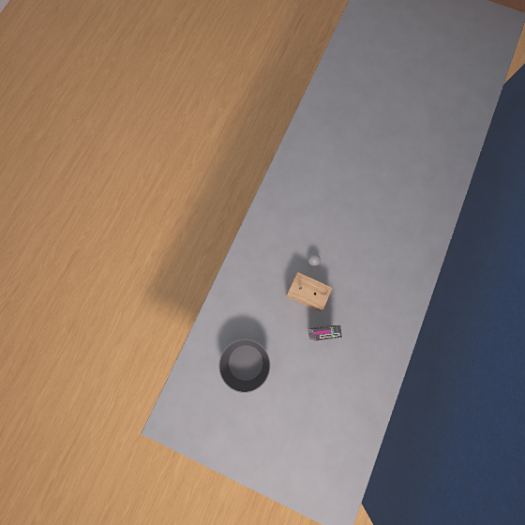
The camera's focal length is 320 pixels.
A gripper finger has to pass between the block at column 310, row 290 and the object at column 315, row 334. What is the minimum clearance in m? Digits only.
0.05

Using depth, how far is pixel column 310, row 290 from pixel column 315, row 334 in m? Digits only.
0.14

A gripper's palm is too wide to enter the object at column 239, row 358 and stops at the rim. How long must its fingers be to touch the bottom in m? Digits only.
0.07

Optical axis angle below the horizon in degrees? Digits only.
79

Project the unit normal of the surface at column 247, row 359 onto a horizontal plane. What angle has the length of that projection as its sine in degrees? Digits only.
0

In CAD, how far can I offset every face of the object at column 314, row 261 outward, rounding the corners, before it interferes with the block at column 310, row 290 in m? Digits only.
0.05

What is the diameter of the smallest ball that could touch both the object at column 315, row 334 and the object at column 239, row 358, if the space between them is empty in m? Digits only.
0.13

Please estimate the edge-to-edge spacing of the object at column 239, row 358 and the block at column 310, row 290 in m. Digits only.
0.16

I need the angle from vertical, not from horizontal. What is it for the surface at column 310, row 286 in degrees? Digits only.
90

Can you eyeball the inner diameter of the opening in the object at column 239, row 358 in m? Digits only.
0.14

